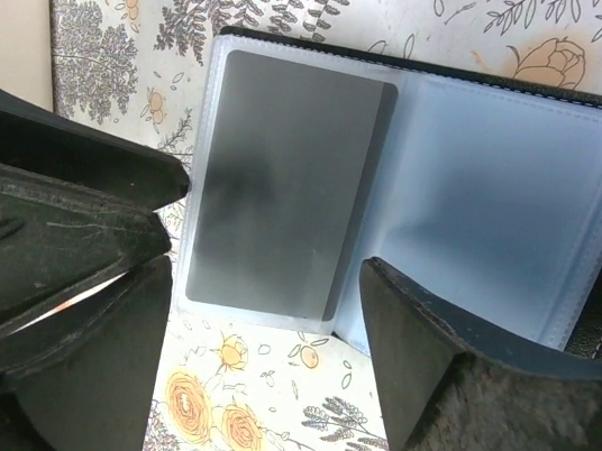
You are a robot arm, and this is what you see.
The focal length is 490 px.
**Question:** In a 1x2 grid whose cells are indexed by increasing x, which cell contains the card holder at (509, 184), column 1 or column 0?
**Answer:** Column 1

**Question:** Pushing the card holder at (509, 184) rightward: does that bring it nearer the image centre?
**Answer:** No

